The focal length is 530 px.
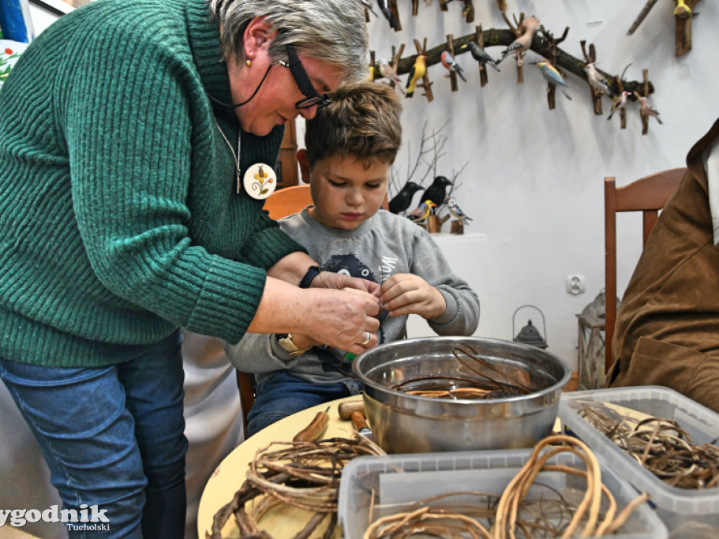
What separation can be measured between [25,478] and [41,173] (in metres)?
0.57

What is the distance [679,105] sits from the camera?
2.54m

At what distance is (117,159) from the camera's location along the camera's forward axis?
2.12 feet

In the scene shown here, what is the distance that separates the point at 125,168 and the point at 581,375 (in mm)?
2350

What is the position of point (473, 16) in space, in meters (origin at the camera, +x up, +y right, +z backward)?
(1.27, 0.57, -2.67)

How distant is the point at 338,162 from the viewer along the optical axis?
116cm

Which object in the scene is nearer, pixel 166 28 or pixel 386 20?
pixel 166 28

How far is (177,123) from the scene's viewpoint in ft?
2.26

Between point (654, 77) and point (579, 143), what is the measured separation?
17.5 inches

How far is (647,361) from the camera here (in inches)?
41.4

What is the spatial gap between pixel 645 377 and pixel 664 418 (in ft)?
1.44

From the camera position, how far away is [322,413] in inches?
32.0

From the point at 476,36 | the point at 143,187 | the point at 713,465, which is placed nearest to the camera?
the point at 713,465

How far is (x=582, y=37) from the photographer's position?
8.55 feet

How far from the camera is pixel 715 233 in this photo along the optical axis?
1.00 meters

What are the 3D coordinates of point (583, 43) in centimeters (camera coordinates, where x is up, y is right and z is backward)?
(106, 105, -248)

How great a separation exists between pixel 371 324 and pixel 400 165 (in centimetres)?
212

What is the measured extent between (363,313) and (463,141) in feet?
7.14

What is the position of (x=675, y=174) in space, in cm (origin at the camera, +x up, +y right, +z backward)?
(27, 90, -151)

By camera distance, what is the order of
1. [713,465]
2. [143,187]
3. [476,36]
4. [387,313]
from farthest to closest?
[476,36] → [387,313] → [143,187] → [713,465]

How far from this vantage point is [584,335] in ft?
8.07

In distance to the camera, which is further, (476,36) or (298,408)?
(476,36)
